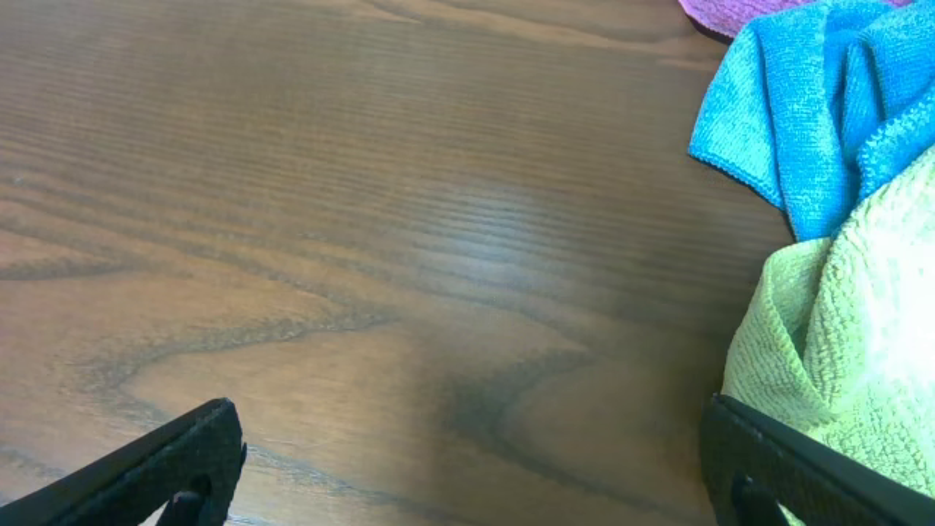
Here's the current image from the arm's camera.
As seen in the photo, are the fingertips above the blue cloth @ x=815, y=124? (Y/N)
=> N.
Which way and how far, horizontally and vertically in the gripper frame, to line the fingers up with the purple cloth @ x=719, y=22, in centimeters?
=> Right by 14.3 cm and up by 8.3 cm.
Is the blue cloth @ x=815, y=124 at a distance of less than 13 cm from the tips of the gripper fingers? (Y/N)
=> N.
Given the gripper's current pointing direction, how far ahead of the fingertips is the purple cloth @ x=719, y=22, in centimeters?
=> 22.7 cm.
